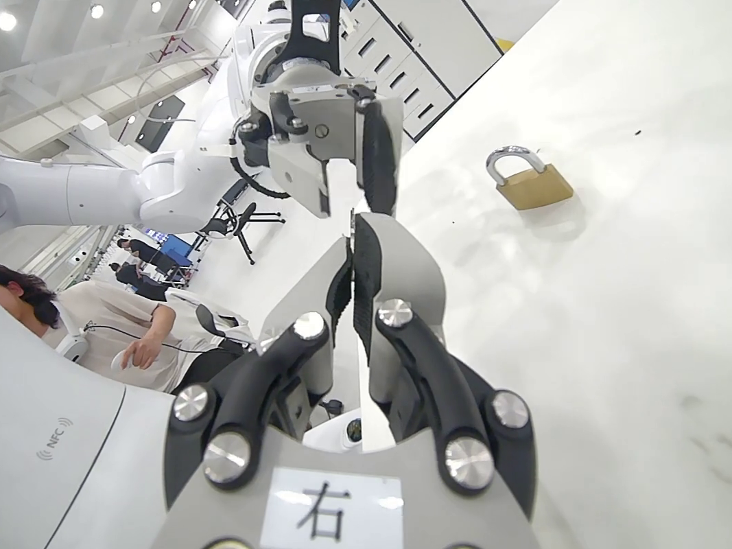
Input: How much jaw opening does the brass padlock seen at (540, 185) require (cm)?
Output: 3.9
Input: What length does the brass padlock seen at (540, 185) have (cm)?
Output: 5.9
